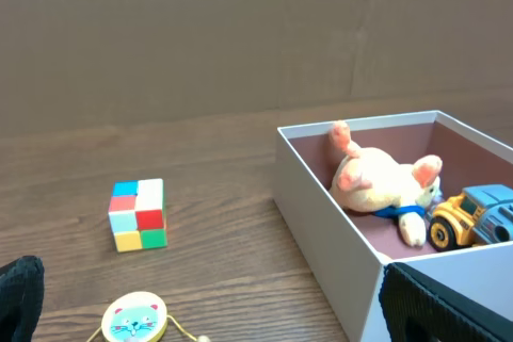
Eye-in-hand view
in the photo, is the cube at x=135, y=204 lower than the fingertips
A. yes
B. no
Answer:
B
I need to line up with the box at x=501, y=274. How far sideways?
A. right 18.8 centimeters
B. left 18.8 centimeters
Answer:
A
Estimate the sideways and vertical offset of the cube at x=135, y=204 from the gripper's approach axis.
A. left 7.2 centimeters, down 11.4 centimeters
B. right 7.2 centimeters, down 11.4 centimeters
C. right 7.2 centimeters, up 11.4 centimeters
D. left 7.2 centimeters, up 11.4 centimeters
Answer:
A
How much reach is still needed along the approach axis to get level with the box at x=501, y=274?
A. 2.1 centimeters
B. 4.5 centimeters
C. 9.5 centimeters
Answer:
C
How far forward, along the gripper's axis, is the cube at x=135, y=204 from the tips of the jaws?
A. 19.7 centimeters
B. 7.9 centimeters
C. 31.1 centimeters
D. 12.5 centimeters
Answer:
A
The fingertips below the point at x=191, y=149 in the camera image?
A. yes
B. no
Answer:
A
